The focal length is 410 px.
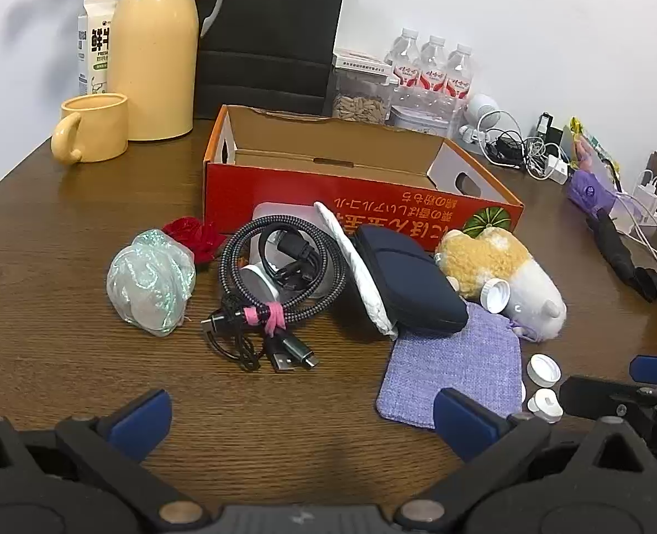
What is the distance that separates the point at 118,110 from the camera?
46.4cm

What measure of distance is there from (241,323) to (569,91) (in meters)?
1.03

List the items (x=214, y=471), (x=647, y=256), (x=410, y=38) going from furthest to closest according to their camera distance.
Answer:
1. (x=410, y=38)
2. (x=647, y=256)
3. (x=214, y=471)

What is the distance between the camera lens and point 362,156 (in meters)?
0.59

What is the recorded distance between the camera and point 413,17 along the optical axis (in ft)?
2.40

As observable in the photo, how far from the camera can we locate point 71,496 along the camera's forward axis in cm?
5.2

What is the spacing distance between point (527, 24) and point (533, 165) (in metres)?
0.34

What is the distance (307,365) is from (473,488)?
8.20 inches

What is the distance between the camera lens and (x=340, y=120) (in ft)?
1.81

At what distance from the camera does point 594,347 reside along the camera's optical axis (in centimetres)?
34.8

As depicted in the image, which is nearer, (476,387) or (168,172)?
(476,387)

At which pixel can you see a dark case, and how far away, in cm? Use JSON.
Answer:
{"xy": [409, 278], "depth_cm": 29.6}

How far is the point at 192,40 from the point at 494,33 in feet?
2.12

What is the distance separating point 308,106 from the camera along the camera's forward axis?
2.319 feet

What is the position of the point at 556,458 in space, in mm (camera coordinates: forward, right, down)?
(76, 53, 42)

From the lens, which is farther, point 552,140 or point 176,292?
point 552,140

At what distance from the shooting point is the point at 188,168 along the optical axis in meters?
0.49

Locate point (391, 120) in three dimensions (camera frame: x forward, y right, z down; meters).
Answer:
(0.766, 0.125, -0.285)

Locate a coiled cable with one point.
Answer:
(275, 275)
